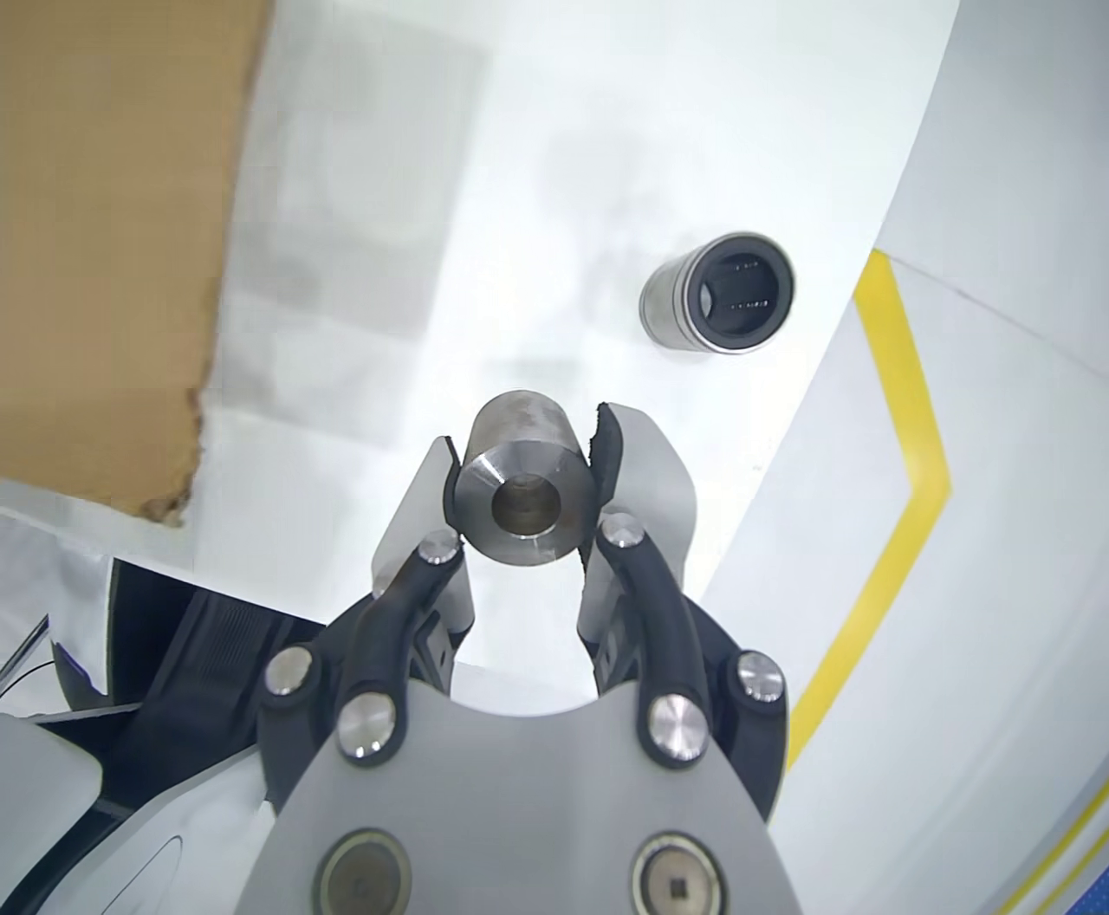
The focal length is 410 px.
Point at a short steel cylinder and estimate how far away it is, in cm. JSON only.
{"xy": [725, 296], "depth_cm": 22.2}
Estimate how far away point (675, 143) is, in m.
0.219
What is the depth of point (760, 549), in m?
0.952
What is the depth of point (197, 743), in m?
0.535
